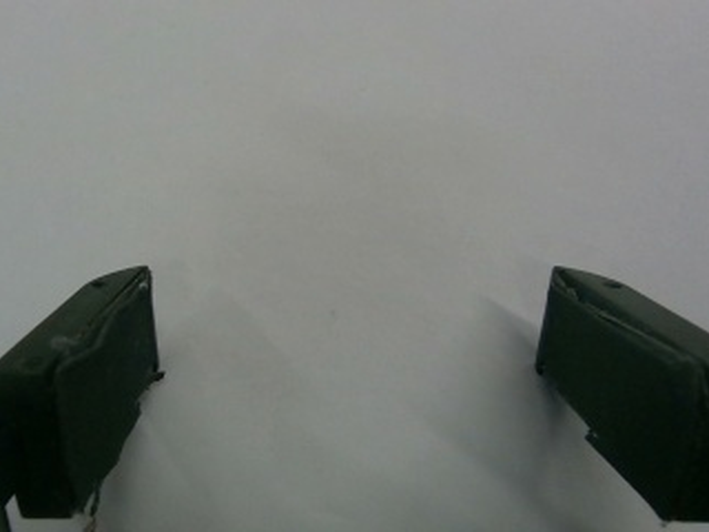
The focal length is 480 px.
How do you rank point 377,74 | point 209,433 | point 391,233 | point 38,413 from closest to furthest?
point 38,413, point 209,433, point 391,233, point 377,74

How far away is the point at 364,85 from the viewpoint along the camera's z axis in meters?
0.144

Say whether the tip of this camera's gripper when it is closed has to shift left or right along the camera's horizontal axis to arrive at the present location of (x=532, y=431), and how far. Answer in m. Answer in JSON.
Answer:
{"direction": "right", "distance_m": 0.038}

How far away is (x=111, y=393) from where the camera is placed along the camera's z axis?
6.8cm

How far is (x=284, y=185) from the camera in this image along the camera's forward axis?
12.4 cm

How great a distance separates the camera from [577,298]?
0.275 ft

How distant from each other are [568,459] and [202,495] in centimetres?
7.1

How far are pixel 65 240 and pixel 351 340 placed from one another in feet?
0.242

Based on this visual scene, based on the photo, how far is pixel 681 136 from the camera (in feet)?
0.468

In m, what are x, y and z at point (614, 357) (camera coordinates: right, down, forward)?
(0.038, 0.013, 0.074)

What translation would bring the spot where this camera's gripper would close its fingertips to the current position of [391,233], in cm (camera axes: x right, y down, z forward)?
(1.1, -1.4, 0.7)

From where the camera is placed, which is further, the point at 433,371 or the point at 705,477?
the point at 433,371

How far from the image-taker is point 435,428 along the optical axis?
98mm

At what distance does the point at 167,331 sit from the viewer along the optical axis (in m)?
0.102

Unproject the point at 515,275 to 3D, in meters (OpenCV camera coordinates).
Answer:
(0.037, 0.002, 0.117)

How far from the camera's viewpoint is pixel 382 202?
12.4cm

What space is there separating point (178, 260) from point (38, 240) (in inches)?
1.42

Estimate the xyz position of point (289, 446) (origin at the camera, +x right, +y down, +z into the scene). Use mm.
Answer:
(-13, 36, 94)

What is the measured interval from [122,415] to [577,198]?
0.116 meters

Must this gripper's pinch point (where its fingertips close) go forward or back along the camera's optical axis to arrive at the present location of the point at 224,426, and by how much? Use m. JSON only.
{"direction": "back", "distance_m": 0.018}

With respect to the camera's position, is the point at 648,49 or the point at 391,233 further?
the point at 648,49

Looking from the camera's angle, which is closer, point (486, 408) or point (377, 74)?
point (486, 408)

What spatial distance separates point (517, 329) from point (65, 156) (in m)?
0.123

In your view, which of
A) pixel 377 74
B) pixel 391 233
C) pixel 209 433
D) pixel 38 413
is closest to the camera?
pixel 38 413

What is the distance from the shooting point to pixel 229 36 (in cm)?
15.0

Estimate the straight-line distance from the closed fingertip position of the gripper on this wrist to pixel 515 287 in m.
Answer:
0.039
